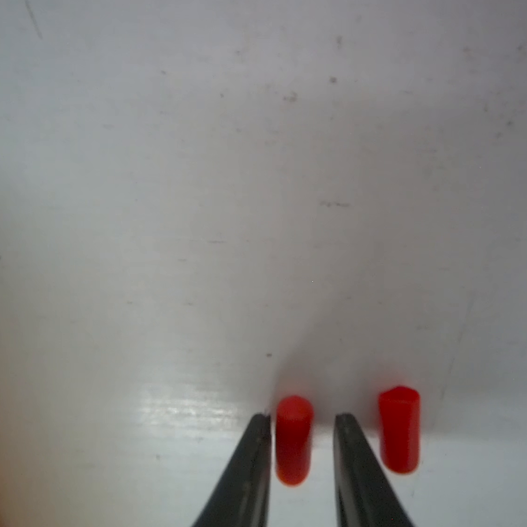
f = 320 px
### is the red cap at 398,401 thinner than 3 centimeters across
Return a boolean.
true

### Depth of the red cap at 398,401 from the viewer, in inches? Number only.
3.8

